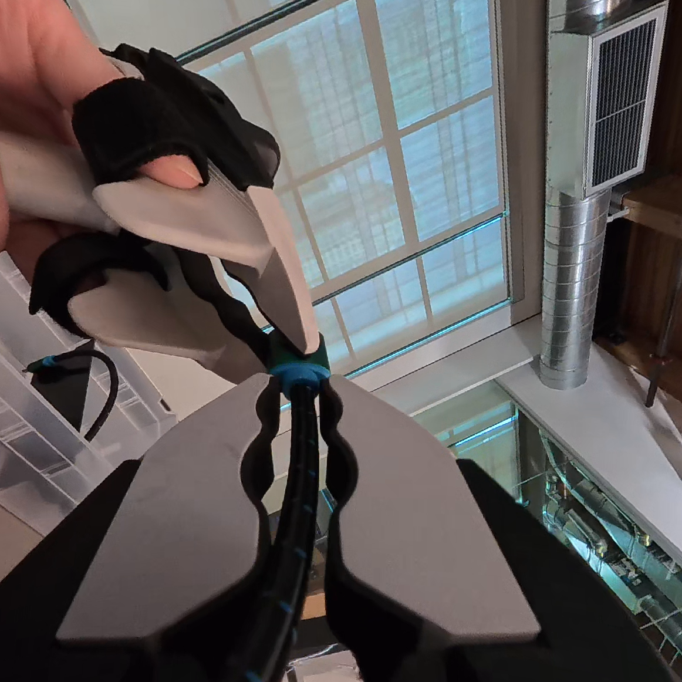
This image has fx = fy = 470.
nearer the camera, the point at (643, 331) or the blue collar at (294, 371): blue collar at (294, 371)
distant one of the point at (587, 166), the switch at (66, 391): point at (587, 166)
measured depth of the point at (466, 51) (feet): 9.8
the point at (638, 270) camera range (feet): 11.6
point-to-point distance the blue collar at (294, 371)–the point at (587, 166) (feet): 8.9
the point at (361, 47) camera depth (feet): 9.1
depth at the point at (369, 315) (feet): 11.9
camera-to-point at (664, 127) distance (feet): 9.8
